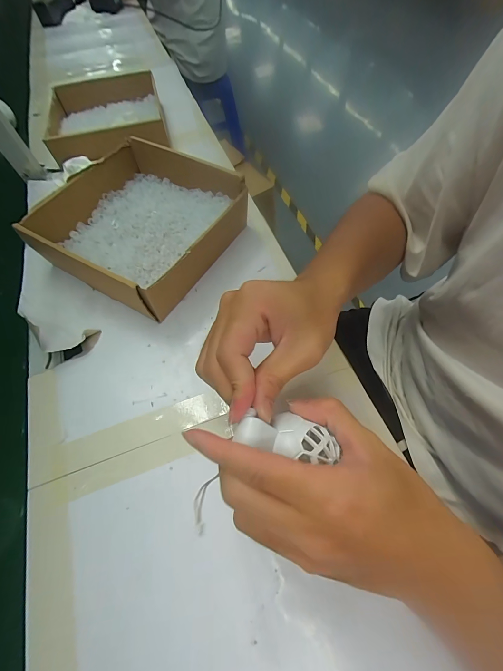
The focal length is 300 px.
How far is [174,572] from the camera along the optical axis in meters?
0.238

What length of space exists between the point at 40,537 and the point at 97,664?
0.106 meters

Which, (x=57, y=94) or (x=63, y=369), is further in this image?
(x=57, y=94)

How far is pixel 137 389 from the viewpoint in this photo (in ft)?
1.037

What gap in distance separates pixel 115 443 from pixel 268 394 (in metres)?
0.191

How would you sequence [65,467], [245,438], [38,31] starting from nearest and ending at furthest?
1. [245,438]
2. [65,467]
3. [38,31]

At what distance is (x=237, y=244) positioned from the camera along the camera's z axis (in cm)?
41.6

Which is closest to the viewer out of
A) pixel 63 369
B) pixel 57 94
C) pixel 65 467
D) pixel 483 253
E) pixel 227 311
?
pixel 227 311

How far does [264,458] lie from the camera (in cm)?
15.5

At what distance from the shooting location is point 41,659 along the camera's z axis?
21.4 centimetres

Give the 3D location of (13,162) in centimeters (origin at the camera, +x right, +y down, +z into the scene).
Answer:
(-37.3, -27.0, 47.4)

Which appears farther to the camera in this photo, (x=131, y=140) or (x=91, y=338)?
(x=131, y=140)

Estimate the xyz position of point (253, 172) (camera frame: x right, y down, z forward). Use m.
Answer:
(0.005, -0.560, 1.036)

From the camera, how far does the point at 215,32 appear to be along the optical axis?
3.639 ft

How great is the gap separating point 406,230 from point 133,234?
1.148 ft

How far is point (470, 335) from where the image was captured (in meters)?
0.281

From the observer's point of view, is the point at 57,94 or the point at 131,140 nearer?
the point at 131,140

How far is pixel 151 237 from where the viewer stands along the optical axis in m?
0.416

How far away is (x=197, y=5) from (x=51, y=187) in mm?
1055

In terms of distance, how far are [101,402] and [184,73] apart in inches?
59.59

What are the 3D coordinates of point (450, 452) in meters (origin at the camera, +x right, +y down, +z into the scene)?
(0.235, 0.138, 0.343)

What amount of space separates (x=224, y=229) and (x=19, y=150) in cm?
35.8

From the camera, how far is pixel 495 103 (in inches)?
8.39
